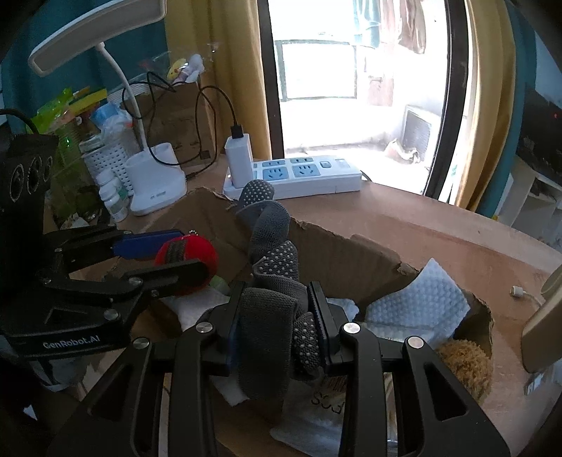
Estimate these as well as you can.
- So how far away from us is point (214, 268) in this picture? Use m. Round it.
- 0.15 metres
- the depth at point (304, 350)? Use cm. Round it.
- 8 centimetres
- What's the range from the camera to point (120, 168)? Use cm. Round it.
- 30 centimetres
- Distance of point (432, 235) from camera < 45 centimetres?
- yep
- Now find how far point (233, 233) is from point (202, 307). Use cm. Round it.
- 9 centimetres
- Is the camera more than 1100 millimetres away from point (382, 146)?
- yep
